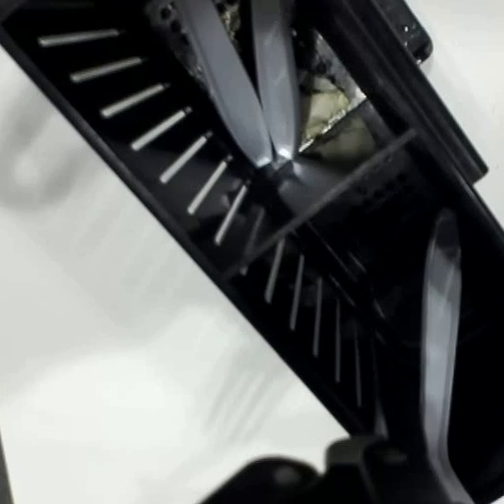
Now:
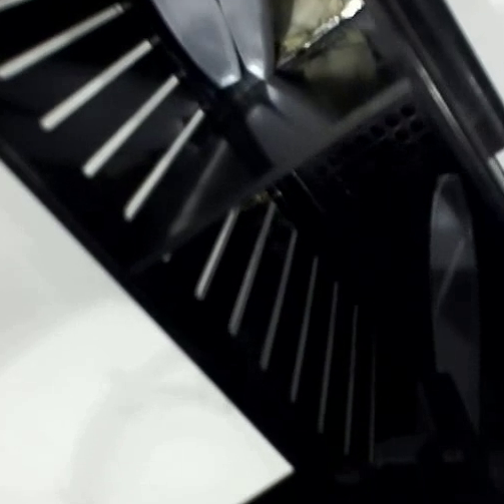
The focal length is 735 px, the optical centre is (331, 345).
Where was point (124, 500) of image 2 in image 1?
out of view
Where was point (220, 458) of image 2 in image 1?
out of view
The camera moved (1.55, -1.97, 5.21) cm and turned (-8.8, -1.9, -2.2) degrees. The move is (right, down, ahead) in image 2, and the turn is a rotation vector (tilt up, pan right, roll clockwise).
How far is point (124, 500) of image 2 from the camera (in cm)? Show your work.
Match in image 1: out of view, so can't triangulate
Depth by eye ≈ 30.1 cm
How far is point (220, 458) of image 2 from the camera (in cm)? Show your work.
Match in image 1: out of view, so can't triangulate
Depth by eye ≈ 28.8 cm
